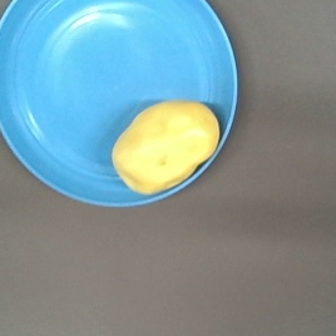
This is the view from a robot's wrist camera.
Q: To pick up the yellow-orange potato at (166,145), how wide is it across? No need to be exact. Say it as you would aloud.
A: six centimetres
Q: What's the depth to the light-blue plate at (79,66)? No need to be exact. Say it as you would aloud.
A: forty centimetres
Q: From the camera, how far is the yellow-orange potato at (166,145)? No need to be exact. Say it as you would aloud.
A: thirty-eight centimetres
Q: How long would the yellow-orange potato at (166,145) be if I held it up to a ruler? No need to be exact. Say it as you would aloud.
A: nine centimetres
